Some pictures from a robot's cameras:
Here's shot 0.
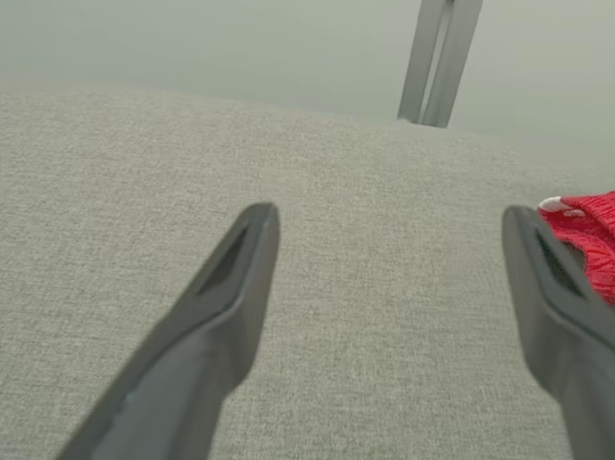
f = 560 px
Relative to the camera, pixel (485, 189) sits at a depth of 390 mm.
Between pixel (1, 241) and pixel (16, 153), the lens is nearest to pixel (1, 241).
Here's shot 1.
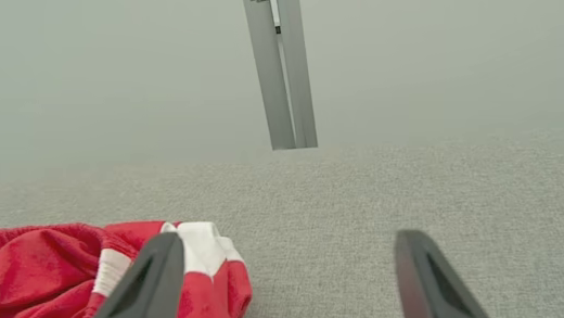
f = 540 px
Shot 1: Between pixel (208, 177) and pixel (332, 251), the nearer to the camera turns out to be pixel (332, 251).
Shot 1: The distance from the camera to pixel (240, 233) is 372 mm.
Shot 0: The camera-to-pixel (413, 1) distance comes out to 718 mm.
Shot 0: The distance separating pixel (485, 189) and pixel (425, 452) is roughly 220 mm.
